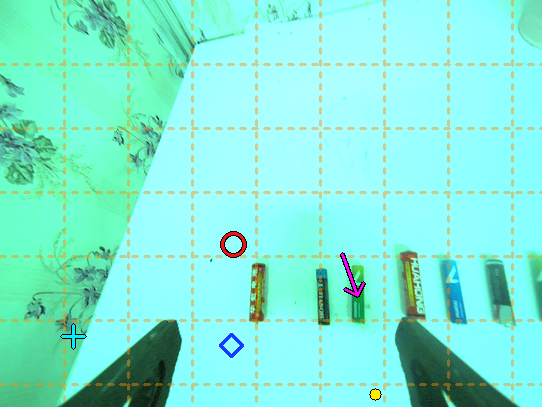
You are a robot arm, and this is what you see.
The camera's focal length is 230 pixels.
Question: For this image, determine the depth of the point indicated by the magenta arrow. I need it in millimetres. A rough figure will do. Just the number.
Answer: 182

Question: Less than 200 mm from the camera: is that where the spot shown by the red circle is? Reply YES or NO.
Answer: NO

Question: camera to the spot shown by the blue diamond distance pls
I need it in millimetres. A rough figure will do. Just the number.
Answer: 210

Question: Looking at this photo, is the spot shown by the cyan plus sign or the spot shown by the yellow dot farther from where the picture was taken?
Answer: spot shown by the cyan plus sign

